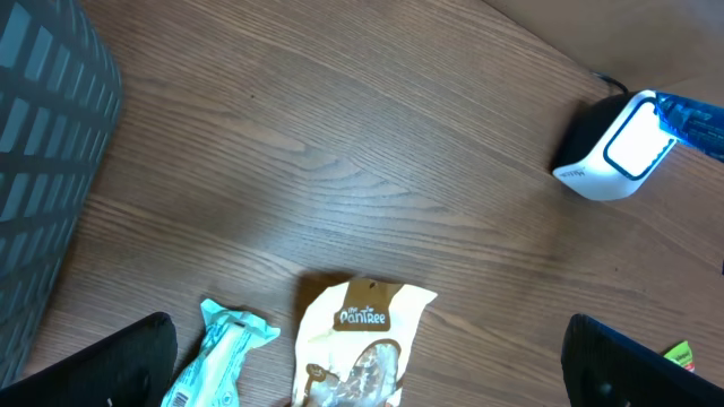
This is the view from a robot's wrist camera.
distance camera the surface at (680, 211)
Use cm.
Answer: 56.2 cm
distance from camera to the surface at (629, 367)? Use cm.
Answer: 7.3 cm
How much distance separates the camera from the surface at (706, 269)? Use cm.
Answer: 58.2 cm
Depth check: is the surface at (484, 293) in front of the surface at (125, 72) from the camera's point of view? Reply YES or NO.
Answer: NO
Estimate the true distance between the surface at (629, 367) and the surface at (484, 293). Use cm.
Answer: 41.5 cm
